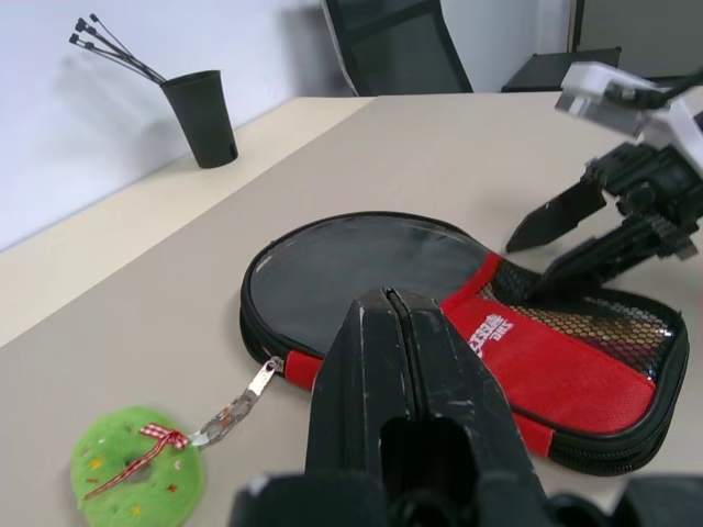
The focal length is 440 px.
### Looking at this photo, would you say point 678,351 is nearer to the camera than point 529,475? True or false?
false

### I'd like the distance from the camera to point 147,432. (in m)
roughly 0.234 metres

### Could you check if point 512,382 is closer to the camera than 0.1 metres? True or false?
false

### Which is farther from the spot the photo was taken from, point 180,326 or point 42,316?
point 42,316

### How far from point 678,351 is point 512,382 (m)?
roughly 0.088 metres

### Tell me how far into the scene point 79,296 sits, measured from the camera. (in m)
roughly 0.411 metres

### Length of the straight line joining point 42,316 and point 79,296 (m)?
roughly 0.035 metres

